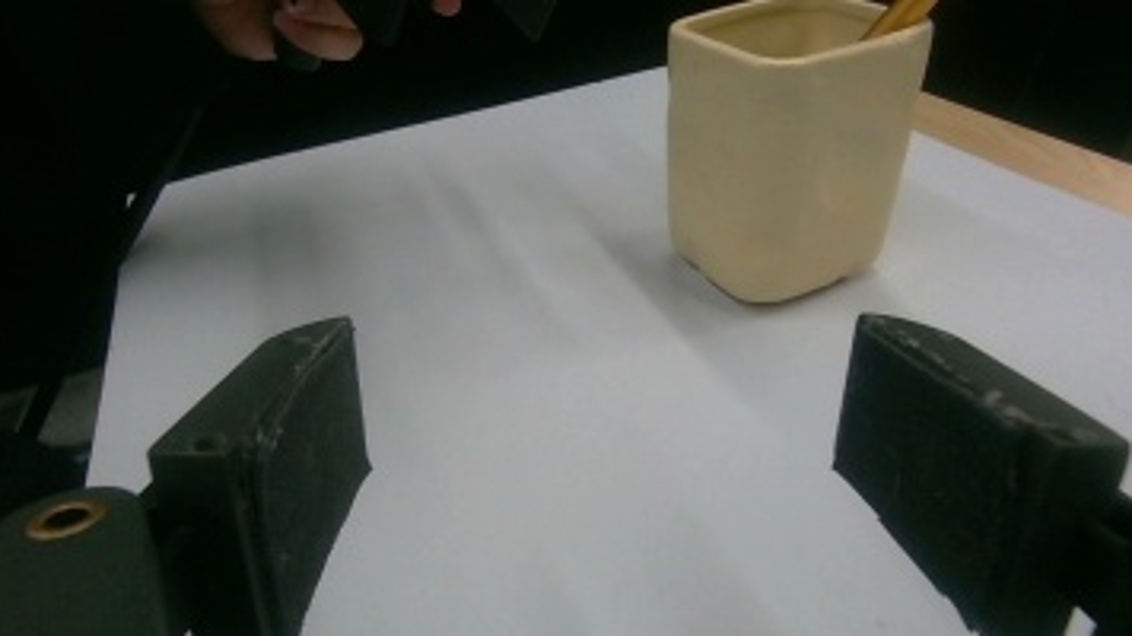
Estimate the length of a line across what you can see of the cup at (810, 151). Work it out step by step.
Actual size ≈ 9.7 cm
Endpoints: (669, 151), (904, 151)
Apparent size = 904 - 669 = 235 px
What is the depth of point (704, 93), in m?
0.28
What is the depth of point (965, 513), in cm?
7.9
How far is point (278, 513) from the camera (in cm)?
7.6
